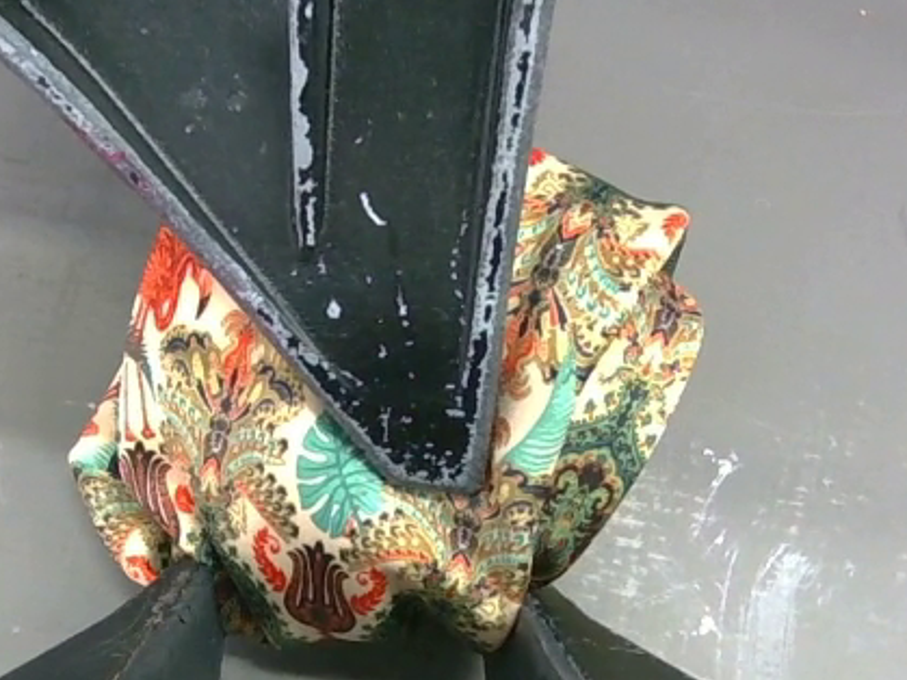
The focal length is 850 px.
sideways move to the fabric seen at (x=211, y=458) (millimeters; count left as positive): 20
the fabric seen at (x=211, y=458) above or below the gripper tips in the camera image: above
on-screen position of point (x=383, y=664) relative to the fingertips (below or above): below
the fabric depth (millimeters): 121
